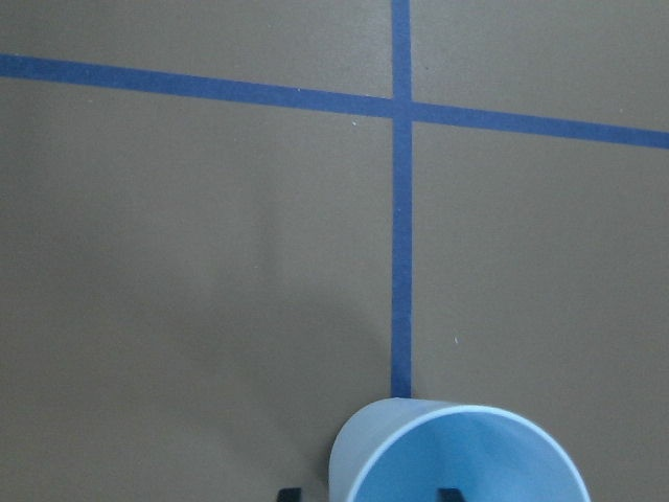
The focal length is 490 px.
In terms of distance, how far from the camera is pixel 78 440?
0.630ft

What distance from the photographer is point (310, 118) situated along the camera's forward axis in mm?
228

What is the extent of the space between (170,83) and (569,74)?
0.678 ft

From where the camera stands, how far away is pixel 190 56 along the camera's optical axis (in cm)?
21.9

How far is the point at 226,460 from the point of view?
20.3 centimetres

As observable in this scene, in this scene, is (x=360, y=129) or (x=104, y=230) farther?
(x=360, y=129)

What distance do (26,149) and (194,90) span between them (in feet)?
0.241

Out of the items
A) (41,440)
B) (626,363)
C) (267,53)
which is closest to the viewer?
(41,440)

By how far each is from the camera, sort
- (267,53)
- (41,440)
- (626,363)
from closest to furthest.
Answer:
(41,440) < (267,53) < (626,363)

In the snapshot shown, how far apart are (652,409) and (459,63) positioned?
0.205 meters

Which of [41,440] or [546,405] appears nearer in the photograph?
[41,440]

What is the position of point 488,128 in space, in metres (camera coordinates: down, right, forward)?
(-0.064, 0.079, 0.248)

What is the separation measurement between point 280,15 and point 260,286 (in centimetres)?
12.9

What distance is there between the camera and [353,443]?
189 millimetres

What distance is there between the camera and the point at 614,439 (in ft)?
0.801

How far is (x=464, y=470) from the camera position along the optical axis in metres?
0.219

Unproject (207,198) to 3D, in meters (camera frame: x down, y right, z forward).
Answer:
(-0.024, -0.056, 0.213)

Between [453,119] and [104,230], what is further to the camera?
[453,119]

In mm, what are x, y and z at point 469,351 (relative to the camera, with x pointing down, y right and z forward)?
(47, 65, 232)

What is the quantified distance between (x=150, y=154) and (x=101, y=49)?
0.166 feet

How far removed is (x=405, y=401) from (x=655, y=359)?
0.480 feet

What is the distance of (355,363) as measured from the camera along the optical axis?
21.9cm

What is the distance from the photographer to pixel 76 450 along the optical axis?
192 millimetres
